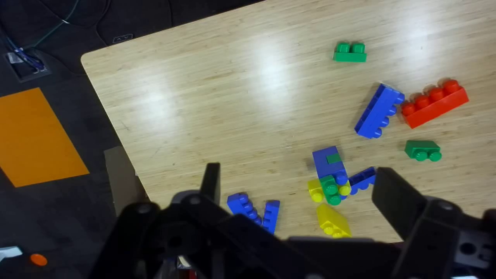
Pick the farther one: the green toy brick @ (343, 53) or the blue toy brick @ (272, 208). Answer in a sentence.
Ranking the green toy brick @ (343, 53) and the blue toy brick @ (272, 208) by depth, the farther comes out as the blue toy brick.
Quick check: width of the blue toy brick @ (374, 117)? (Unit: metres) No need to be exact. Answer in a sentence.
The estimated width of the blue toy brick @ (374, 117) is 0.06 meters.
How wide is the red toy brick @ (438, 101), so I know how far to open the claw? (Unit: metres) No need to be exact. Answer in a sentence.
Width-wise, the red toy brick @ (438, 101) comes in at 0.06 meters.
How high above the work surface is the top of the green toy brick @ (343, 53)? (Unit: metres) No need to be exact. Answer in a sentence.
Measured up from the work surface, the highest point of the green toy brick @ (343, 53) is at 0.03 meters.
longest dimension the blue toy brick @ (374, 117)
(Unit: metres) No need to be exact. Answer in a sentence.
The true length of the blue toy brick @ (374, 117), not its pixel size, is 0.12 meters.
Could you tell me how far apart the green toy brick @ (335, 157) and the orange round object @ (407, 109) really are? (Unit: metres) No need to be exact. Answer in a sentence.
distance from the green toy brick @ (335, 157) to the orange round object @ (407, 109) is roughly 0.20 meters
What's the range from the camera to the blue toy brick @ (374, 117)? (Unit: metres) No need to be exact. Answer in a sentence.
From the lens, the blue toy brick @ (374, 117) is about 0.67 meters away.
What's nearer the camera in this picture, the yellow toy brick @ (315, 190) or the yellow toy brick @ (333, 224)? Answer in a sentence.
Out of the yellow toy brick @ (315, 190) and the yellow toy brick @ (333, 224), closest to the camera is the yellow toy brick @ (315, 190).
